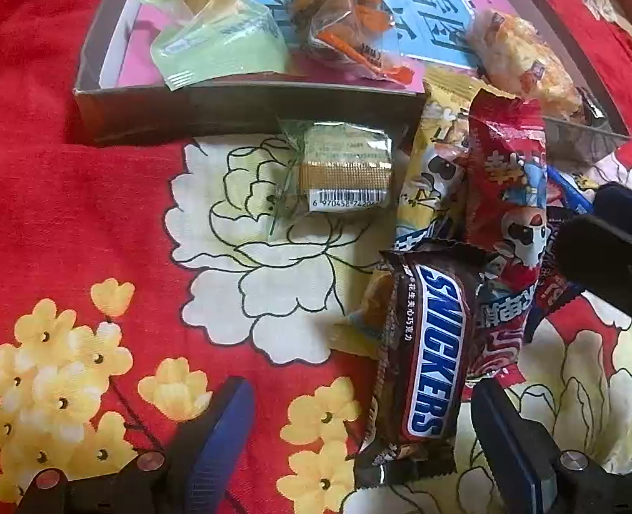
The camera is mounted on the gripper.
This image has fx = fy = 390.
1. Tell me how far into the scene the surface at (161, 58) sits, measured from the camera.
roughly 4.8 inches
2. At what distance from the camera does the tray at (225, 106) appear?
roughly 5.2 inches
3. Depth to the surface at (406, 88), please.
roughly 7.1 inches
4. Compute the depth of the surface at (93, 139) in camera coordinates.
roughly 5.2 inches
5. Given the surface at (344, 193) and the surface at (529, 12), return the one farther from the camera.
the surface at (529, 12)
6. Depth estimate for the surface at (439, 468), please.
roughly 4.6 inches
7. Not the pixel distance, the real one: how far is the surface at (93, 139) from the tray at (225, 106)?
roughly 2.2 inches
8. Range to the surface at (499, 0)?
roughly 9.9 inches
